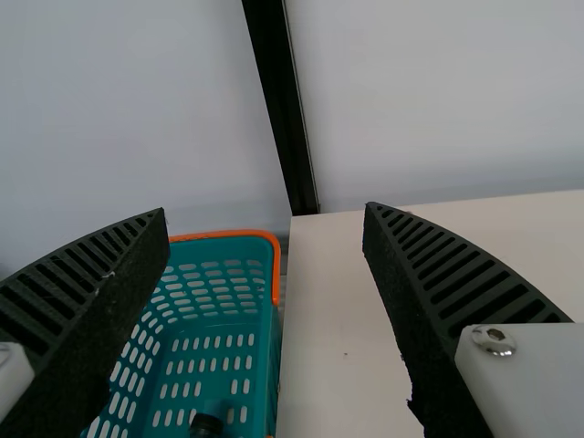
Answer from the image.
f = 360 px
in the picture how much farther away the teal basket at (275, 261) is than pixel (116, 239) 29.9 centimetres
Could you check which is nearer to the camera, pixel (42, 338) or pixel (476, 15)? pixel (42, 338)
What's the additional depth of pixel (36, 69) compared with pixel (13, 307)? 36.5 centimetres
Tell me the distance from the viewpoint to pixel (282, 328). 42.6 centimetres
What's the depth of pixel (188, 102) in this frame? 46.8 centimetres
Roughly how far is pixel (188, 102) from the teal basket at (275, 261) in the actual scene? 24.0 centimetres
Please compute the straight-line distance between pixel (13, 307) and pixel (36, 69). 49.2 centimetres
